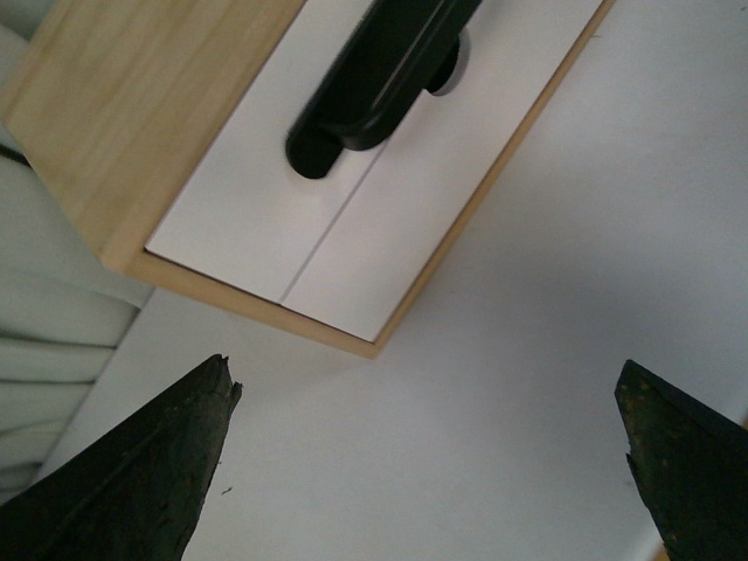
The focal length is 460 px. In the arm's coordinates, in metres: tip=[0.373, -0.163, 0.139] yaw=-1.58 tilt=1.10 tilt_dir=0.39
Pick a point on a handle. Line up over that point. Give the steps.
Handle: pixel (403, 40)
Going straight down, the gripper lands at: (605, 452)
Offset right in the picture ≈ -0.017 m
Offset up in the picture ≈ 0.155 m
Picture right, in the arm's axes = (cos(yaw), sin(yaw)) = (cos(-1.58), sin(-1.58)) = (-0.009, -1.000)
Picture up, in the arm's axes = (-sin(yaw), cos(yaw)) = (1.000, -0.009)
Move = offset right × picture right + offset up × picture up = -0.017 × (-0.009, -1.000) + 0.155 × (1.000, -0.009) = (0.155, 0.016) m
Goal = tip + move = (0.373, -0.163) + (0.155, 0.016) = (0.528, -0.147) m
Distance to move = √(0.155² + 0.016²) = 0.156 m
Lined up before moving (within 0.02 m)? 0.156 ≥ 0.02, so no
